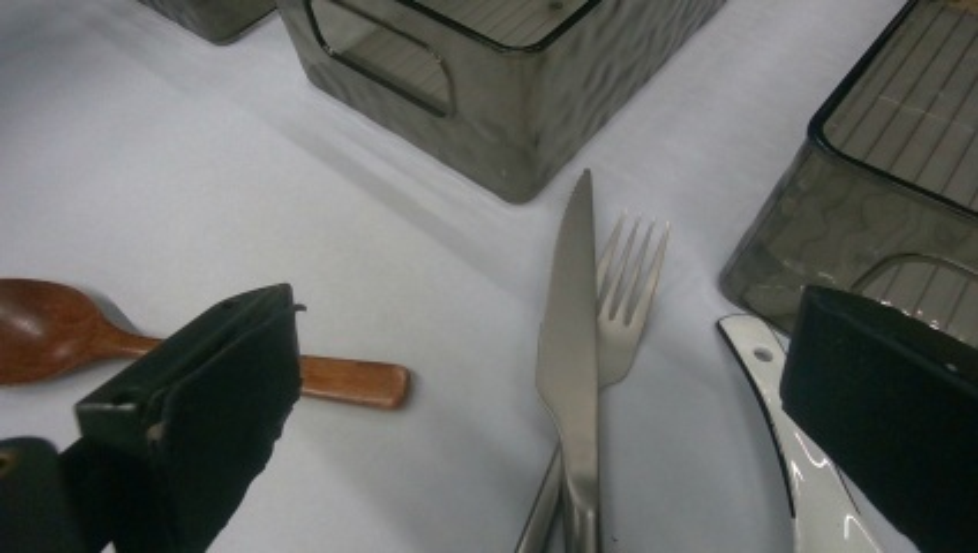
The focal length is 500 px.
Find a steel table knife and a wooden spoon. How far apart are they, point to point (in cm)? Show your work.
Steel table knife: pixel (568, 328), depth ≈ 17.5 cm
Wooden spoon: pixel (58, 335), depth ≈ 18.5 cm
Gap across the image ≈ 18.7 cm
Depth gap = 18.5 − 17.5 = 1.0 cm
Straight-line distance = √(gap across the image² + depth gap²) = √(18.7² + 1.0²) = 18.7 cm
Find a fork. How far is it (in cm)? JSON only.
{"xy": [623, 305], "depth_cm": 18.7}
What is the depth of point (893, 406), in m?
0.067
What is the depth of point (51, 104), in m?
0.273
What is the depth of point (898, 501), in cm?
6.8
